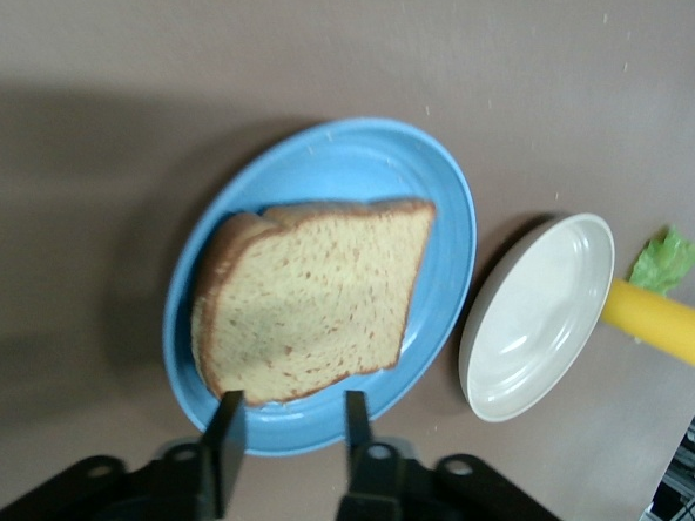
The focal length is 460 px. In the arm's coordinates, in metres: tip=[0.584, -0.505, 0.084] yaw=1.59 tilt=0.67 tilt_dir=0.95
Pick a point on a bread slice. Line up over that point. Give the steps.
Bread slice: pixel (304, 286)
Spot straight below the gripper: (227, 327)
Error right in the picture ~ 0.041 m
Error up in the picture ~ 0.008 m
Picture right, in the arm's axes = (cos(yaw), sin(yaw)) = (cos(1.59), sin(1.59)) = (-0.019, 1.000)
Picture up, in the arm's axes = (-sin(yaw), cos(yaw)) = (-1.000, -0.019)
Move = error right * picture right + error up * picture up = 0.041 * (-0.019, 1.000) + 0.008 * (-1.000, -0.019) = (-0.009, 0.041) m
Target = tip + move = (0.584, -0.505) + (-0.009, 0.041) = (0.575, -0.464) m
Length of the move = sqrt((-0.009)**2 + 0.041**2) = 0.042 m
Lined up to begin with (within 0.02 m)? 0.042 >= 0.02, so no
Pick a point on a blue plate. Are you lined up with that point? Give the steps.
Blue plate: pixel (362, 160)
Spot straight below the gripper: (227, 327)
Error right in the picture ~ 0.091 m
Error up in the picture ~ 0.059 m
Picture right, in the arm's axes = (cos(yaw), sin(yaw)) = (cos(1.59), sin(1.59)) = (-0.019, 1.000)
Picture up, in the arm's axes = (-sin(yaw), cos(yaw)) = (-1.000, -0.019)
Move = error right * picture right + error up * picture up = 0.091 * (-0.019, 1.000) + 0.059 * (-1.000, -0.019) = (-0.061, 0.090) m
Target = tip + move = (0.584, -0.505) + (-0.061, 0.090) = (0.523, -0.415) m
Length of the move = sqrt((-0.061)**2 + 0.090**2) = 0.109 m
Lined up (within 0.02 m)? 0.109 >= 0.02, so no
